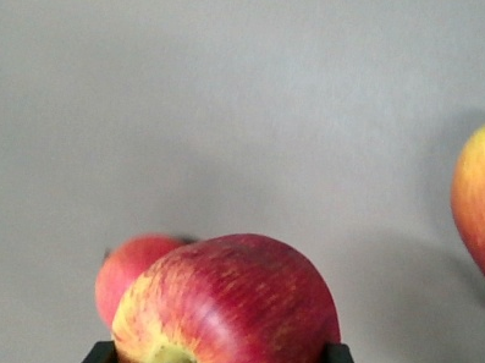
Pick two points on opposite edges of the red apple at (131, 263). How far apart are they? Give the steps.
Physical span ~ 6.3 cm
Edges: (95, 304), (159, 233)
Span in the image = sqrt((159 - 95)**2 + (304 - 233)**2) = 96 px
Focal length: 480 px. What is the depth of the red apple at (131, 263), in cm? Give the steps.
Distance from the camera = focal length * physical span / span in the image = 480 * 6.3 / 96 = 31.5 cm
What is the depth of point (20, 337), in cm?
45.7
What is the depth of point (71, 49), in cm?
39.7
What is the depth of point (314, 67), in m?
0.307
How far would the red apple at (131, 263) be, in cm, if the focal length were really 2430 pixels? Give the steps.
Distance from the camera = focal length * physical span / span in the image = 2430 * 6.3 / 96 = 159.5 cm
